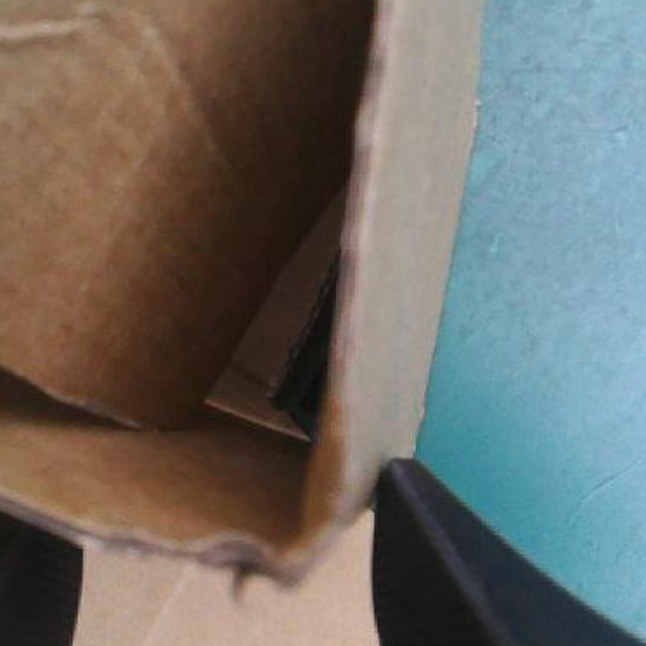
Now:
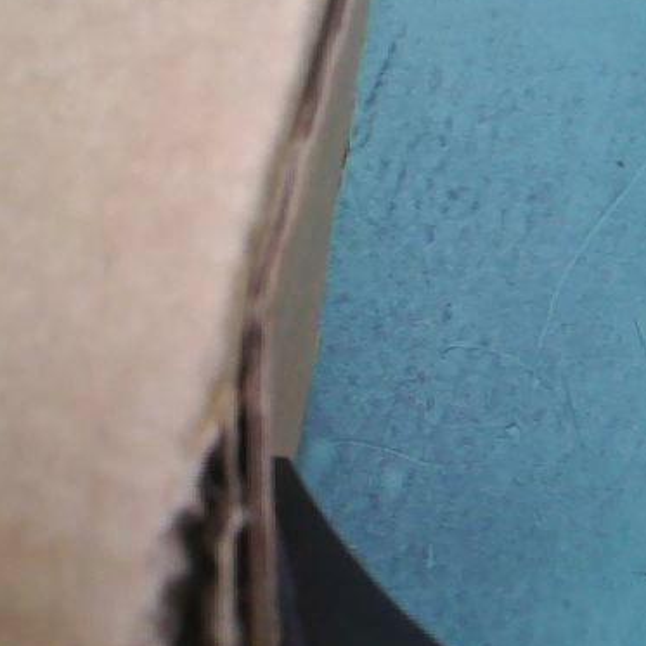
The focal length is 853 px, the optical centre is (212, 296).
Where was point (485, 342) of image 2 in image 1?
[622, 38]
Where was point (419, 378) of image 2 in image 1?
[537, 68]
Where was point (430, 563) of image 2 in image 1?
[493, 249]
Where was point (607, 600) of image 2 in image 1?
out of view
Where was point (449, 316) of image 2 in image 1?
[589, 5]
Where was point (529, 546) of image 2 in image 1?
[601, 249]
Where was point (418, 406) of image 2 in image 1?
[526, 97]
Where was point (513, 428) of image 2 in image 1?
[623, 132]
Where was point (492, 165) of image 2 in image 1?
out of view
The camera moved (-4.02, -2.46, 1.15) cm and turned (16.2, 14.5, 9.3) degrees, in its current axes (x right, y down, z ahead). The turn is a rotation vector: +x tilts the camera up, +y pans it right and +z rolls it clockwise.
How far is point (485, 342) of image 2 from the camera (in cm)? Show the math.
Same point in image 1: (622, 38)
Lens distortion: small
Without the rotation = (622, 38) rotated by (-16.2, -14.5, -9.3) degrees = (345, 258)
Disparity in x = 345 - 485 = -140 px
Pixels from centre = 345 - 212 = 133 px
Depth = (focal length × move right - pixels from centre × move ahead) / disparity = (853 × (-4.02) - 133 × 1.15) / (-140) = (-3429.06 - 152.95) / (-140) = -3582.01 / (-140) = 25.6 cm
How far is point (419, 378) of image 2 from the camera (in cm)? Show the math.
Same point in image 1: (537, 68)
Lens distortion: small
Without the rotation = (537, 68) rotated by (-16.2, -14.5, -9.3) degrees = (281, 292)
Disparity in x = 281 - 419 = -138 px
Pixels from centre = 281 - 212 = 69 px
Depth = (focal length × move right - pixels from centre × move ahead) / disparity = (853 × (-4.02) - 69 × 1.15) / (-138) = (-3429.06 - 79.35) / (-138) = -3508.41 / (-138) = 25.4 cm
